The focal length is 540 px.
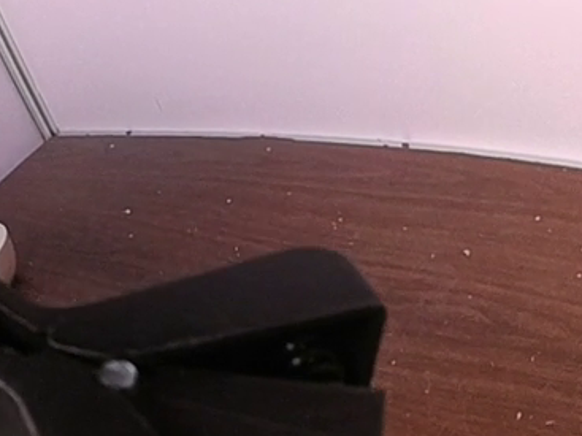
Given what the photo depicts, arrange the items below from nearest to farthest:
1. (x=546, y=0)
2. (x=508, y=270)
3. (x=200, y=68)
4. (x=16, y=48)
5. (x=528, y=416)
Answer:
1. (x=528, y=416)
2. (x=508, y=270)
3. (x=546, y=0)
4. (x=200, y=68)
5. (x=16, y=48)

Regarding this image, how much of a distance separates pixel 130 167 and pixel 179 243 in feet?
0.750

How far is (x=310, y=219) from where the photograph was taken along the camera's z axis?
22.23 inches

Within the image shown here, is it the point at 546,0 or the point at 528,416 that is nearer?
the point at 528,416

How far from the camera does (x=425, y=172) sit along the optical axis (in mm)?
586

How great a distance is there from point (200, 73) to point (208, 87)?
24mm

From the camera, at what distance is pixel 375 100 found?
25.62 inches

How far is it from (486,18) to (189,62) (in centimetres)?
41.1

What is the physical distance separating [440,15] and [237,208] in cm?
31.3

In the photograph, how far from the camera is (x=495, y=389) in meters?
0.362

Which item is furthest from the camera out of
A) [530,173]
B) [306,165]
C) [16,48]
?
[16,48]

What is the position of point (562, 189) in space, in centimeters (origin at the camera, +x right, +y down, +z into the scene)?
(28.3, -3.5, 51.4)

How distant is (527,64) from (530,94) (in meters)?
0.037

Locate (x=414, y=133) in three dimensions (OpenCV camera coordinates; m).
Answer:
(0.153, -0.105, 0.653)

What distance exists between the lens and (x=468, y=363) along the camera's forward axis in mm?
385

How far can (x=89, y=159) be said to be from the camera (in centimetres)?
81.2

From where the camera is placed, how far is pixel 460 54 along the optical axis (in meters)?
0.561

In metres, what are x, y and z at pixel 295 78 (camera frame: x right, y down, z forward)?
(0.007, -0.180, 0.680)

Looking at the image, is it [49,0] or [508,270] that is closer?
[508,270]

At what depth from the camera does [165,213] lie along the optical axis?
0.638 metres

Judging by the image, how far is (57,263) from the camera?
0.608 meters

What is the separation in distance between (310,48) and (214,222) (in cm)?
24.4

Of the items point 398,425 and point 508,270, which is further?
point 508,270
